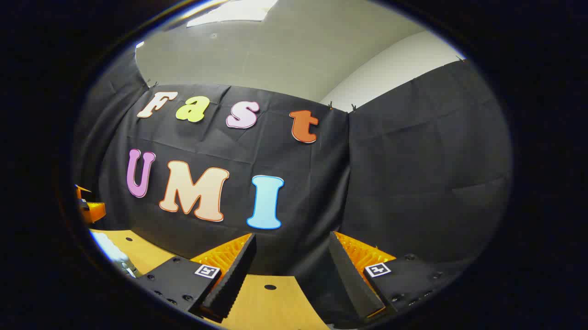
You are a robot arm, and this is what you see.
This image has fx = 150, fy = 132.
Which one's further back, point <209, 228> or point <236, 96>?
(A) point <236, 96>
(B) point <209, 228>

(A) point <236, 96>

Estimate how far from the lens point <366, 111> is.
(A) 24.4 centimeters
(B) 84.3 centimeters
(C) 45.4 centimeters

(B) 84.3 centimeters

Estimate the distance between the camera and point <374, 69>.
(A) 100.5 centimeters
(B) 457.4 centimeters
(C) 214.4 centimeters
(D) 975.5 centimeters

(A) 100.5 centimeters

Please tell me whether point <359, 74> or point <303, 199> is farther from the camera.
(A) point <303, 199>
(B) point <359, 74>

(B) point <359, 74>

